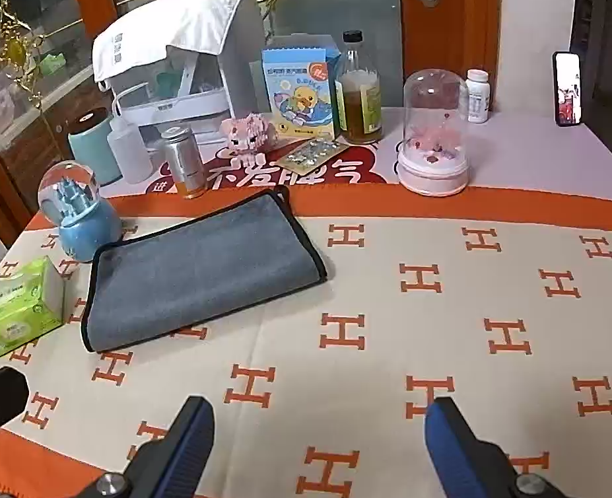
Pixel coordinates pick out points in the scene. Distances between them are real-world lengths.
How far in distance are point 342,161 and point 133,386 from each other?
0.461 metres

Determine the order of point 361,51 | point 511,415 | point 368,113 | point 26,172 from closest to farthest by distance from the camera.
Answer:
point 511,415 → point 361,51 → point 368,113 → point 26,172

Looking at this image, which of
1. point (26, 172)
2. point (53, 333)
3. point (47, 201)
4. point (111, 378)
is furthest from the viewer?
point (26, 172)

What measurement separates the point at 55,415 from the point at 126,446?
0.115 meters

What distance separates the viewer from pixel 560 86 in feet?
2.142

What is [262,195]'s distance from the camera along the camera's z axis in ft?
1.852

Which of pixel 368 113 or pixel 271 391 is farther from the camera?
pixel 368 113

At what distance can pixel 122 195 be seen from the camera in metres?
0.683

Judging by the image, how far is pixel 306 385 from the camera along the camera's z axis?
36.8 centimetres

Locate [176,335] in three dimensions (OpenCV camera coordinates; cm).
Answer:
(-14.7, 9.5, 43.4)

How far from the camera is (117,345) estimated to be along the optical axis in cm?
42.1

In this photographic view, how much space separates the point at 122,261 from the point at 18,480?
0.324m

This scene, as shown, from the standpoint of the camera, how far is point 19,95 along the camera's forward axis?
44.68 inches

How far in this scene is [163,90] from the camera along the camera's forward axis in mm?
707

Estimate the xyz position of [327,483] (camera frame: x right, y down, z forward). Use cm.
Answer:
(1.7, 19.4, 29.6)

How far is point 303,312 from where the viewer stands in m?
0.435

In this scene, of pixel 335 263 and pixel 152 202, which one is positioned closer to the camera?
pixel 335 263

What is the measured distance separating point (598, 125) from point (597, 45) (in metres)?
0.770

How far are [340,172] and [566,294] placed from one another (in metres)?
0.379

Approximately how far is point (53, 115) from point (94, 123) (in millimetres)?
521

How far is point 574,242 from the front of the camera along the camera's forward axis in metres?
0.456

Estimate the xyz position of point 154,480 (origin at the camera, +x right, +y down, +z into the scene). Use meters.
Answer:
(-0.036, 0.053, 0.078)

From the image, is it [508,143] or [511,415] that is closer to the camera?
[511,415]
